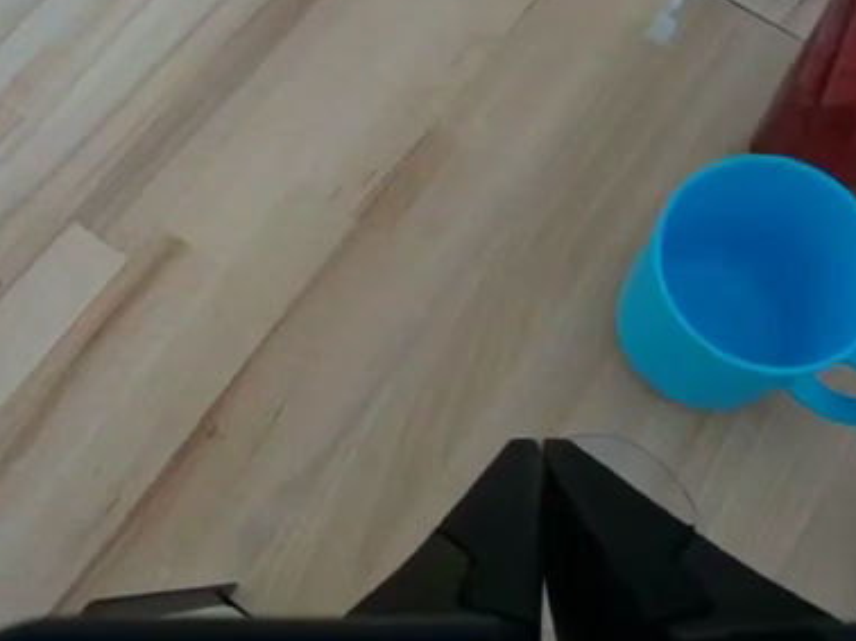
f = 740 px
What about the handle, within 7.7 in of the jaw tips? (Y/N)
N

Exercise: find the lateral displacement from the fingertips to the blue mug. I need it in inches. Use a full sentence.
The lateral move that lines the hand up with the blue mug is 4.8 in right.

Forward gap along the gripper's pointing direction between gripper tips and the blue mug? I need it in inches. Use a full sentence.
The forward distance from the fingertips along the gripper's pointing direction to the blue mug is 9.3 in.

